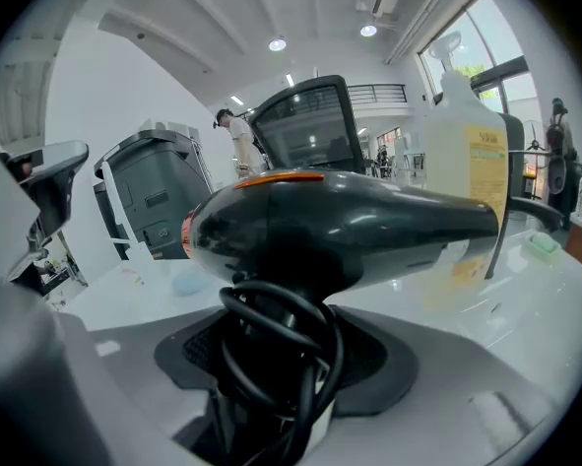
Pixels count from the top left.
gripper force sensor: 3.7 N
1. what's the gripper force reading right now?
3.7 N
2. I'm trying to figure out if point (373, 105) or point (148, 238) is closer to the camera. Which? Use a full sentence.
Looking at point (373, 105) and point (148, 238), the camera sits closer to point (148, 238).
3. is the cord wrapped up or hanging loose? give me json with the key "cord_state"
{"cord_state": "wrapped up"}
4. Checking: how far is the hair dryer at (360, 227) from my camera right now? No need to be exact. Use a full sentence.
Judging by eye, the hair dryer at (360, 227) is 71 millimeters from the camera.
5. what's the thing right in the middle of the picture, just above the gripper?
a black hair dryer
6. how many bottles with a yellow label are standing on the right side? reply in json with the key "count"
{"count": 1}
